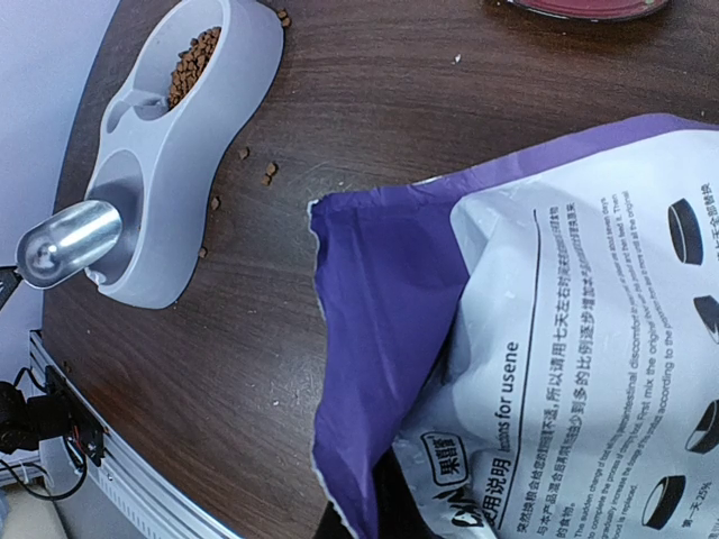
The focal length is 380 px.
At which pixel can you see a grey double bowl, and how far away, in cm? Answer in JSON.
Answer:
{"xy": [242, 67], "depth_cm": 25.1}

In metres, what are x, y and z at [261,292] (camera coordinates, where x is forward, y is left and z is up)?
(0.269, 0.075, -0.018)

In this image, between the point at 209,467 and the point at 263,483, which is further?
the point at 209,467

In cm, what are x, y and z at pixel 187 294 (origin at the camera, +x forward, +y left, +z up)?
(30.4, 15.3, -2.4)

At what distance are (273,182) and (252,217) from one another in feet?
0.101

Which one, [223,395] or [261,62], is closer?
[261,62]

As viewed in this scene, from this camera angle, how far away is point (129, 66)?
1.264ft

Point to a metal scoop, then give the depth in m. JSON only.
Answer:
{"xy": [71, 243], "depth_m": 0.261}

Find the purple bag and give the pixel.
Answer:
[539, 338]

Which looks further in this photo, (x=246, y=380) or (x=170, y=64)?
(x=170, y=64)

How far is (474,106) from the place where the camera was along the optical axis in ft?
0.689

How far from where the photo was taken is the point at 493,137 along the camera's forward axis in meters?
0.205

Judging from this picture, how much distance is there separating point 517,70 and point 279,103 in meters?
0.175

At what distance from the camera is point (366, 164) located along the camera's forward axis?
23.8 cm

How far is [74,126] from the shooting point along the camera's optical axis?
451mm

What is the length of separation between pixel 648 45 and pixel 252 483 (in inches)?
16.86

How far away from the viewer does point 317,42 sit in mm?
260

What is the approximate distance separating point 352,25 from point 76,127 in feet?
1.577

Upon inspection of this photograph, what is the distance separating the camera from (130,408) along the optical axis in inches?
13.58

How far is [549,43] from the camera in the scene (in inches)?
7.49
